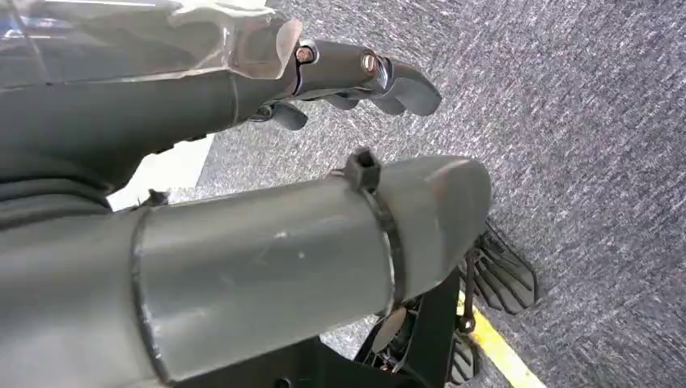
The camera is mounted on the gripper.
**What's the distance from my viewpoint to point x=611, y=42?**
approx. 45.8 centimeters

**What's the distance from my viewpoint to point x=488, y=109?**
approx. 57.3 centimeters

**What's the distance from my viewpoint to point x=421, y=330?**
approx. 32.7 centimeters

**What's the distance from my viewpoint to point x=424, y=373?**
approx. 29.6 centimeters

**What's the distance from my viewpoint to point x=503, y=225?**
approx. 56.1 centimeters

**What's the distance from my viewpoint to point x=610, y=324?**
approx. 47.1 centimeters

